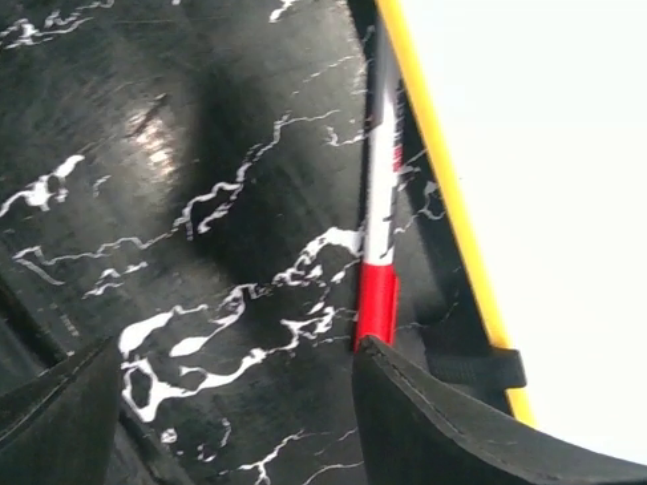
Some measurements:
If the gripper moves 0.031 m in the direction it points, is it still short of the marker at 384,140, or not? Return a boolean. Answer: true
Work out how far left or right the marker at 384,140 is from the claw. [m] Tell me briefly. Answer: From here, 0.048 m to the right.
